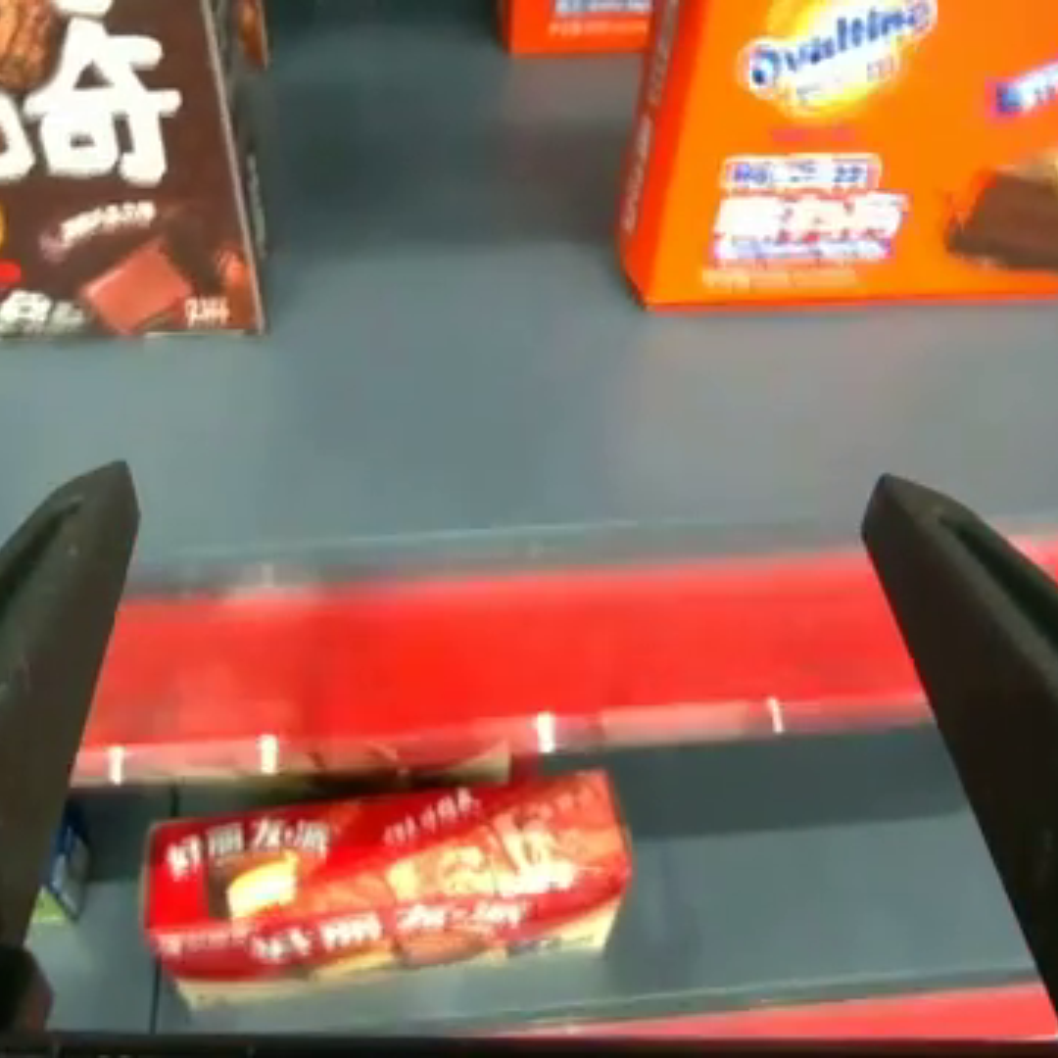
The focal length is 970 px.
To centre the orange box at (903, 148) in the shot, which way should the camera pan, right or left?
Right.
If the photo were rotated a quarter turn clockwise, would the red box at (310, 894) end up nearer the top or bottom?
Top.
Scanning this image left to right, as in English, would you reach the brown biscuit box at (36, 119) before or after the centre?
Before.
